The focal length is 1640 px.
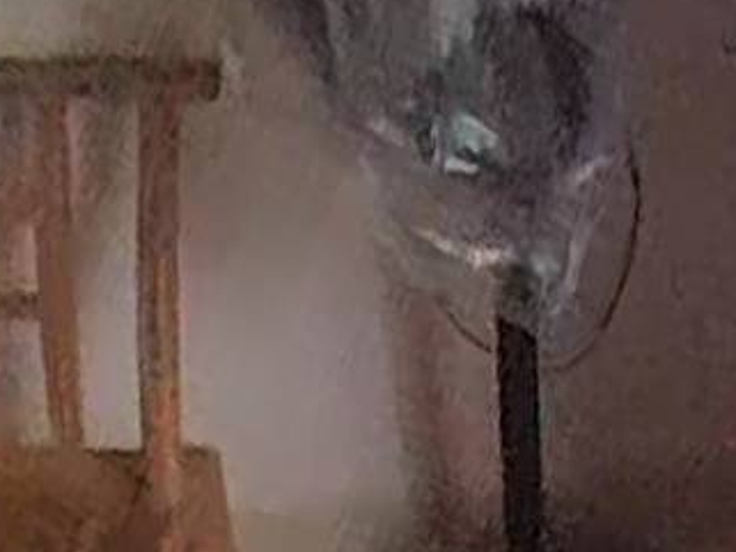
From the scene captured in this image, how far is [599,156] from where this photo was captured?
1.298 m

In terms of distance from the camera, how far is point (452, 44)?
1169mm

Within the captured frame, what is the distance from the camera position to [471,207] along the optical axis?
4.687 ft

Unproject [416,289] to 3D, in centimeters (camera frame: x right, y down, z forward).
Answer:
(5.3, 1.5, 180.7)

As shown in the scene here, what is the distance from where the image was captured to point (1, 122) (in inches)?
67.43

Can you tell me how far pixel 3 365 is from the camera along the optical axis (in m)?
1.815

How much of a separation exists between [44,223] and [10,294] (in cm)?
9.7

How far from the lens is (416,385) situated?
1936 millimetres

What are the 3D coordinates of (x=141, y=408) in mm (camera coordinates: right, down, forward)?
(-243, 144, 1794)

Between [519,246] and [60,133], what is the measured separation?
46.5cm

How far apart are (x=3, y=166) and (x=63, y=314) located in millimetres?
176

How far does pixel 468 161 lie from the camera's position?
1311 millimetres

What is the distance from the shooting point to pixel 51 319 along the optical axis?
1.752 metres

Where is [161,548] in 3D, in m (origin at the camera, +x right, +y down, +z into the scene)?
(-0.223, 0.296, 1.792)

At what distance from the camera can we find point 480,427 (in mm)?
2024
